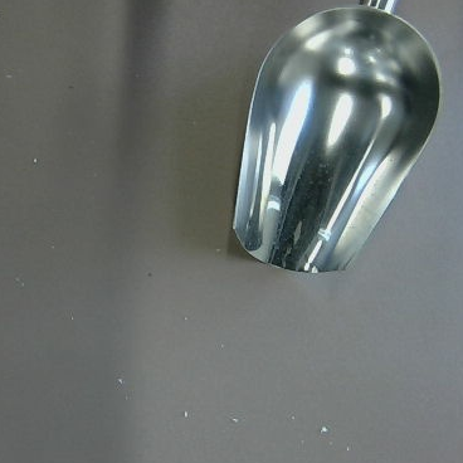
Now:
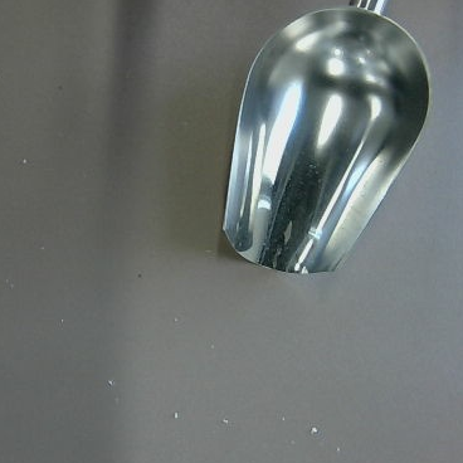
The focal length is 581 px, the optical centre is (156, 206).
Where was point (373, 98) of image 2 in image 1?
[383, 97]
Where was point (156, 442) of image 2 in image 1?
[166, 440]
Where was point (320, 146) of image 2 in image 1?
[330, 145]
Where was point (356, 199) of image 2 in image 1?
[366, 198]
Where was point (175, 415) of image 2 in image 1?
[185, 414]
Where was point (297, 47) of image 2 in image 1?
[307, 46]
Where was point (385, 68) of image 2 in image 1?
[395, 67]
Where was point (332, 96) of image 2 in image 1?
[342, 95]
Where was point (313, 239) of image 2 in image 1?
[323, 239]
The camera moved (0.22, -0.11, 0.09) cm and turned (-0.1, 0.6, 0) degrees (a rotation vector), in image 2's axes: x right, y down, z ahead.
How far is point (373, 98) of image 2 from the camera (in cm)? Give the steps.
In image 1: (383, 97)
Lens distortion: small
Corrected for the turn = (383, 97) rotated by (0.1, -0.6, 0) degrees = (376, 96)
Disparity in x = 376 − 373 = 3 px, too small to triangulate
Estimated depth ≈ 31.6 cm
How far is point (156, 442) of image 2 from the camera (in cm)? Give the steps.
In image 1: (166, 440)
Lens distortion: small
Corrected for the turn = (166, 440) rotated by (0.1, -0.6, 0) degrees = (160, 439)
Disparity in x = 160 − 156 = 4 px, too small to triangulate
Estimated depth ≈ 34.0 cm
